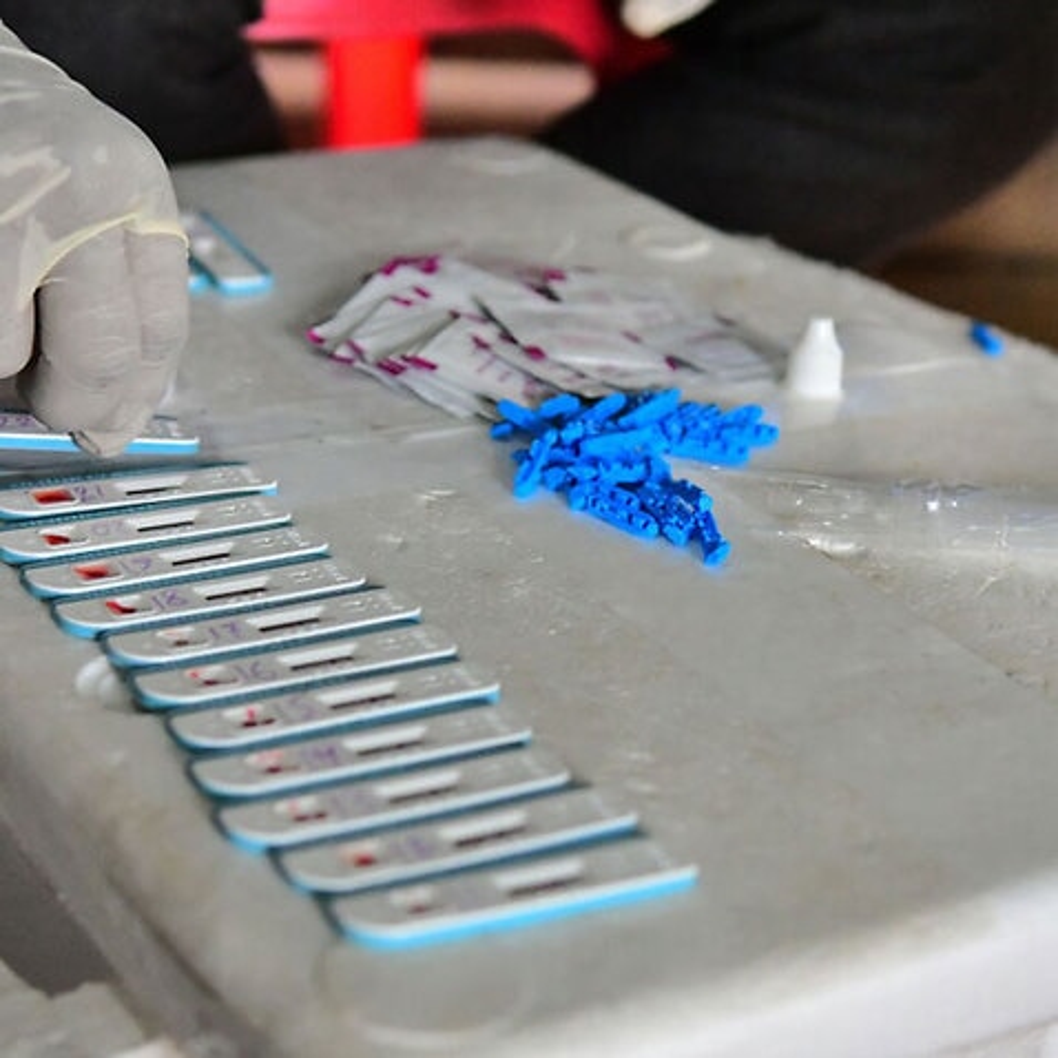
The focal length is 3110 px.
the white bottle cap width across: 0.02 m
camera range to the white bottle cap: 1.25 m
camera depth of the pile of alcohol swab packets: 1.26 m
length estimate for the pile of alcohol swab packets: 0.18 m
